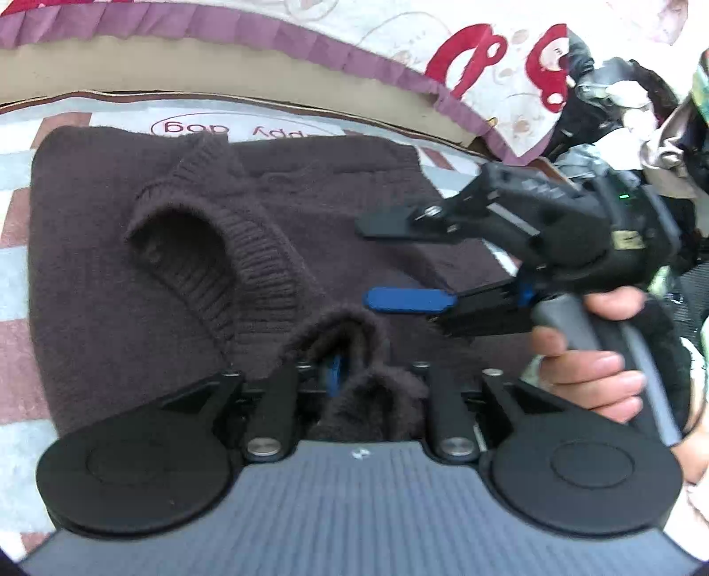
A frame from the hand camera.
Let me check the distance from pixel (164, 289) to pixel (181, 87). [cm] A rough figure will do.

Roughly 35 cm

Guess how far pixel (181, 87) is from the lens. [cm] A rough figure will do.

Roughly 35 cm

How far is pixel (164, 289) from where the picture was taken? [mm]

Roughly 173 mm

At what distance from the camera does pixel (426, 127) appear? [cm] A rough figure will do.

Roughly 66 cm

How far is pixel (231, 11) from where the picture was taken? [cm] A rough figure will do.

Roughly 30 cm

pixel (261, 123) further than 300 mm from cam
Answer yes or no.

Yes

